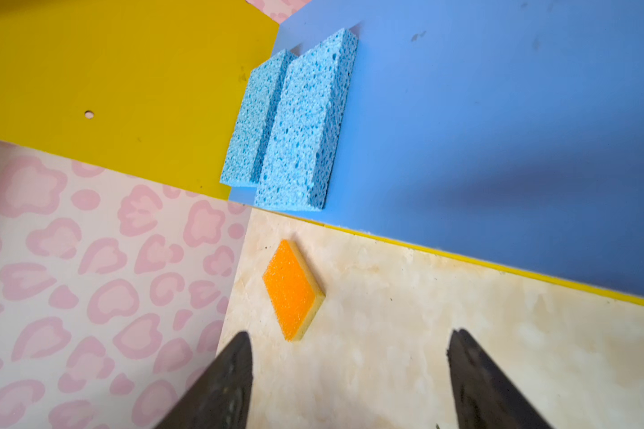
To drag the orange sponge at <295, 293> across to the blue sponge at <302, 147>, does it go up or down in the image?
up

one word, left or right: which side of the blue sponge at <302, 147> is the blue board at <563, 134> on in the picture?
right

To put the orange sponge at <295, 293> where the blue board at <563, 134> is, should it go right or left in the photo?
right

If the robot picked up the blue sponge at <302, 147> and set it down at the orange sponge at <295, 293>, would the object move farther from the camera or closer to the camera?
farther

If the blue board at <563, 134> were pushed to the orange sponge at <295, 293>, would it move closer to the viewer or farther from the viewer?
farther

